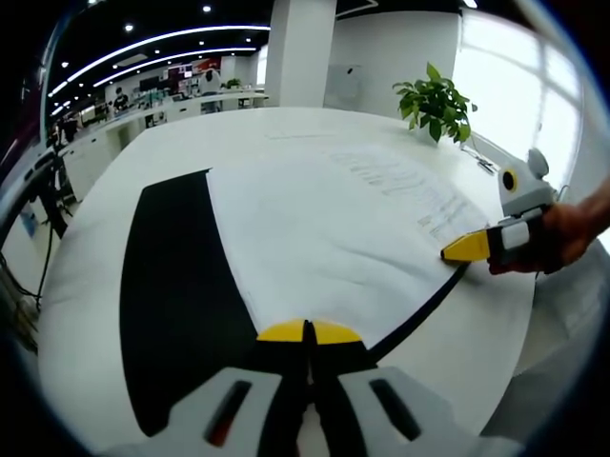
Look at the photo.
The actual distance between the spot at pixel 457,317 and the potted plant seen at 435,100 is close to 34.5 inches.
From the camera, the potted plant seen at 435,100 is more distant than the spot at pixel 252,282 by 17.7 inches.
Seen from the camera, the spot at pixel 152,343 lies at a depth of 3.6 inches.
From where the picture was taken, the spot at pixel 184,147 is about 14.8 inches away.
